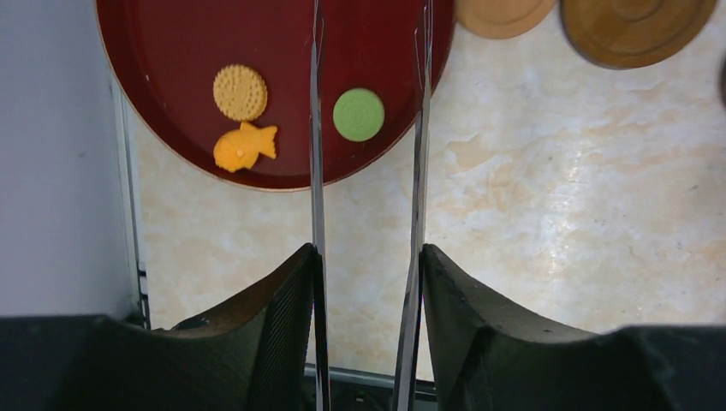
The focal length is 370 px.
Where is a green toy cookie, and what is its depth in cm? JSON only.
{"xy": [359, 111], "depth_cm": 32.1}
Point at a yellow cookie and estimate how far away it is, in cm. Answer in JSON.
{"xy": [238, 89], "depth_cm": 32.4}
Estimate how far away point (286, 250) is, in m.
0.374
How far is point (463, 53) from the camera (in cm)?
30.9
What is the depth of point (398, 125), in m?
0.314
